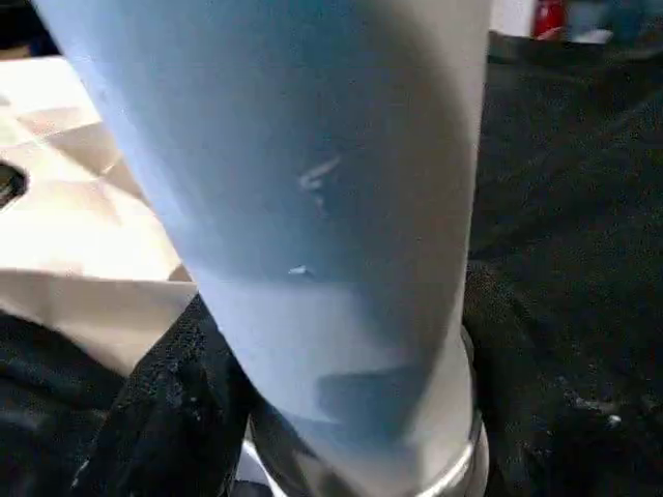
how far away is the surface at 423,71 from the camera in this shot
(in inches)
2
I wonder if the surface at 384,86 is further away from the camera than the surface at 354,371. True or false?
False
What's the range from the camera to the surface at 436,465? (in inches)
3
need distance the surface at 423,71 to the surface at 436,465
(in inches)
3
